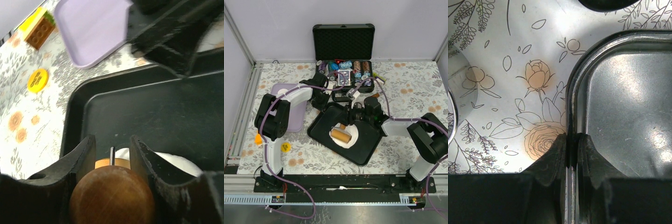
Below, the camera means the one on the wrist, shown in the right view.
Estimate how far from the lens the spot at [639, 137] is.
155mm.
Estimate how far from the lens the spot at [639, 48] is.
121mm.
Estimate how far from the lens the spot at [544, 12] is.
114mm.
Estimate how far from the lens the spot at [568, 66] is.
129mm.
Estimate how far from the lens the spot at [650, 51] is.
123mm.
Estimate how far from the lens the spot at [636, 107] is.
142mm.
